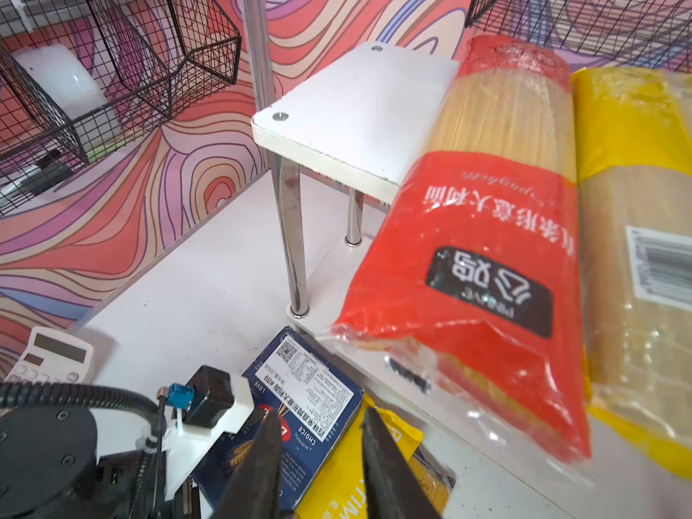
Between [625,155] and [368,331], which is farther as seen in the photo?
[625,155]

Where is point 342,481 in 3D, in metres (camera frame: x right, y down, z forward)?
(-0.006, 0.247, 0.349)

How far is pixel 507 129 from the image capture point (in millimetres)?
164

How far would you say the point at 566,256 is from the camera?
11.6cm

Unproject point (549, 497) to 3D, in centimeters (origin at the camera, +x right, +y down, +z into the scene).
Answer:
(22.1, 24.4, 34.2)

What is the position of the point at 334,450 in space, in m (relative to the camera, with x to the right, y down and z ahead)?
(-0.016, 0.225, 0.368)

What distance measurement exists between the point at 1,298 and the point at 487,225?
63.9cm

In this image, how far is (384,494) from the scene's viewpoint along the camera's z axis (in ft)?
0.219

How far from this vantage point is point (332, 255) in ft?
1.663

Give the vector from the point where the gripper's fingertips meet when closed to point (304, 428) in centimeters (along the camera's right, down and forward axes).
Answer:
(-4.3, 13.7, 24.8)

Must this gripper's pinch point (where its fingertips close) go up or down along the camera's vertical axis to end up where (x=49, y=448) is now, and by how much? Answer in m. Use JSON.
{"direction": "down", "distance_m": 0.054}

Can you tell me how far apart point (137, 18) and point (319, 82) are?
361 millimetres

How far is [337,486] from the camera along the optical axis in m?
0.346

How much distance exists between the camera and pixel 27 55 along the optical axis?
0.262m

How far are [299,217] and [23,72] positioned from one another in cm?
29.2

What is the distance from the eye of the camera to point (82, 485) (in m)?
0.169

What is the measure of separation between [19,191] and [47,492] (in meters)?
0.285

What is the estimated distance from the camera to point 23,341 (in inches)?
17.24

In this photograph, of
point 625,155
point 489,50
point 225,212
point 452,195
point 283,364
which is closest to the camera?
point 452,195

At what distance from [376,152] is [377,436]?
164 millimetres

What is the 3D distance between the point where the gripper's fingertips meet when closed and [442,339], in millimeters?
46

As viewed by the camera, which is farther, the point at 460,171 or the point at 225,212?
the point at 225,212

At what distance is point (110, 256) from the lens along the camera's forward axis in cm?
51.3

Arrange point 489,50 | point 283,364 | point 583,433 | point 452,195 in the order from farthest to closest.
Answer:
point 283,364
point 489,50
point 452,195
point 583,433

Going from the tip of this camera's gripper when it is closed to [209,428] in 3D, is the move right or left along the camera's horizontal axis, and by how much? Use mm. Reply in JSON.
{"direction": "left", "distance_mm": 96}

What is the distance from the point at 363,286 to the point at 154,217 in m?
0.614

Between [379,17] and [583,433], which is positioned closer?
[583,433]
